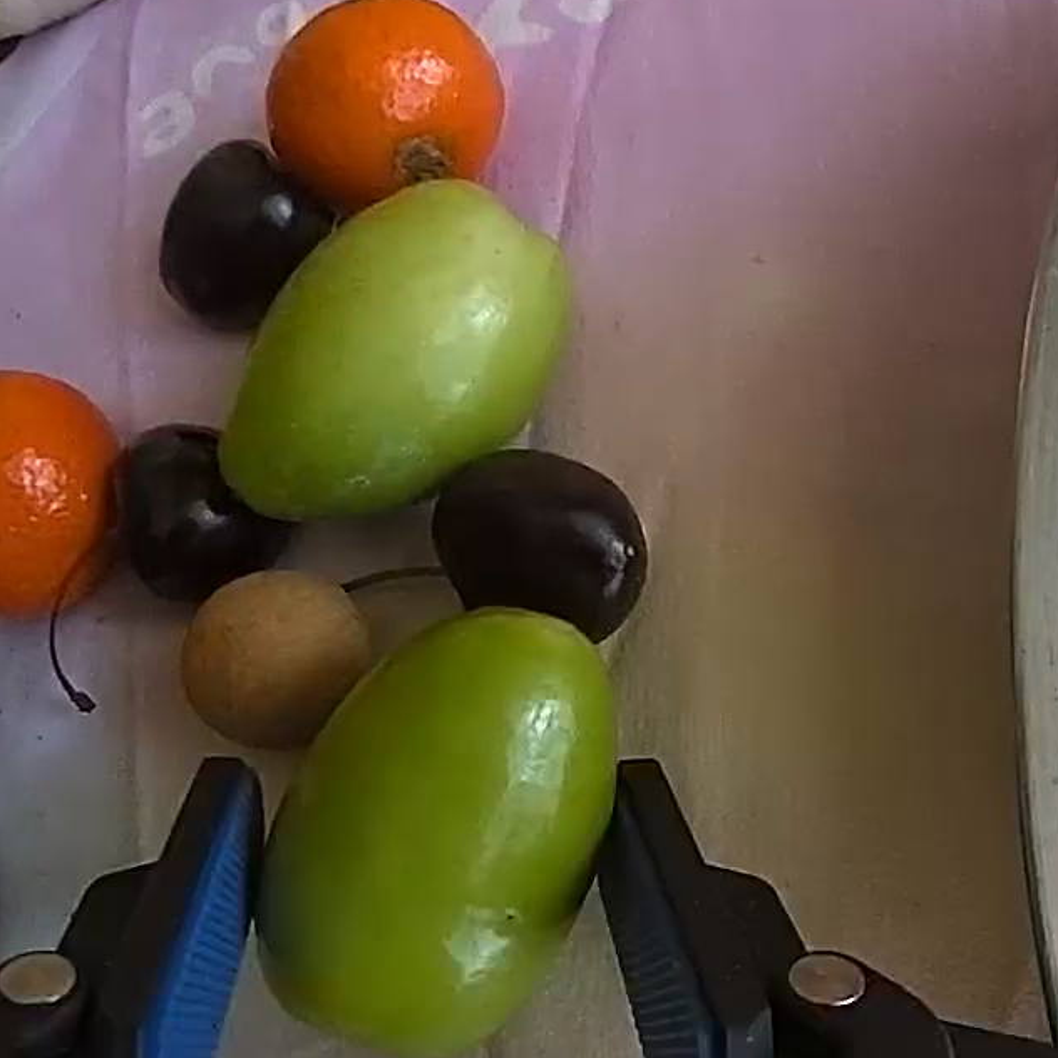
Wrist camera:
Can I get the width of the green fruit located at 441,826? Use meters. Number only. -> 0.03
